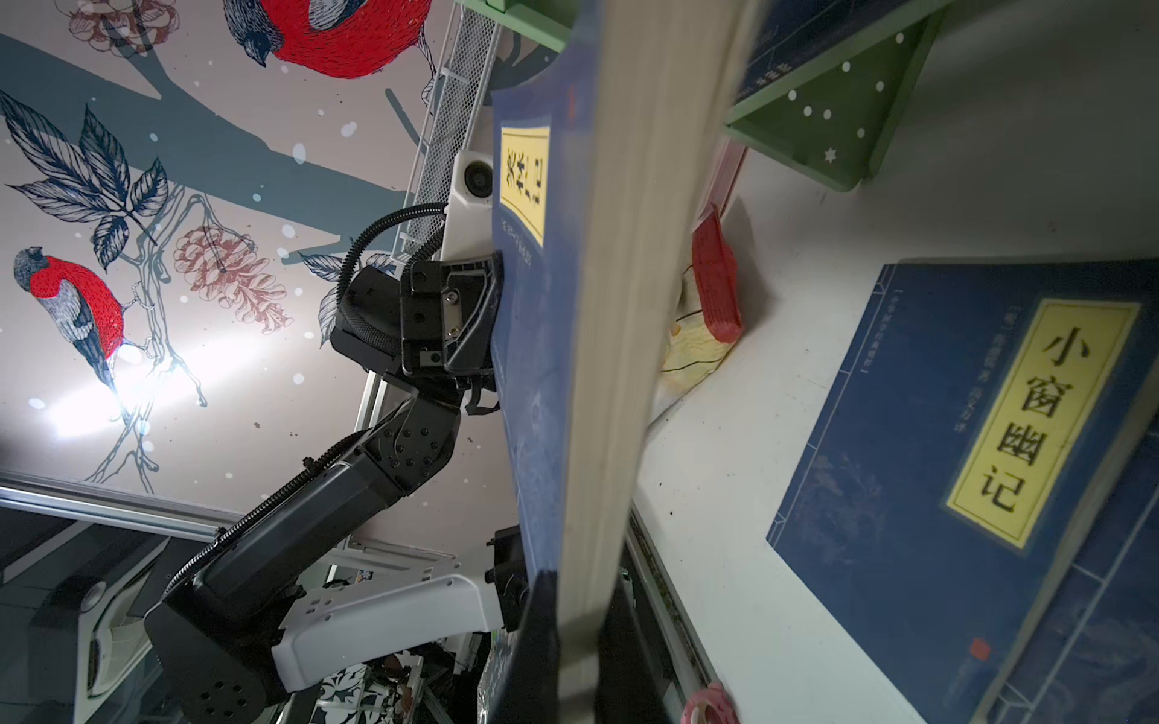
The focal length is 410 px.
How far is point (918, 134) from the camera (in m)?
0.26
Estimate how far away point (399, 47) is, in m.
0.56
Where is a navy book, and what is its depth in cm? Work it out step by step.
Location: (987, 411)
Edge pixels: (877, 665), (1052, 264)
Span in the image = sqrt((1052 - 877)^2 + (665 - 264)^2) = 438 px
True span ≈ 18.5 cm
Distance = focal length * true span / span in the image = 410 * 18.5 / 438 = 17.3 cm
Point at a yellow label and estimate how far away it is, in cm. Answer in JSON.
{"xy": [984, 501], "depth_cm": 17.3}
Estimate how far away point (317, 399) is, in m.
0.65
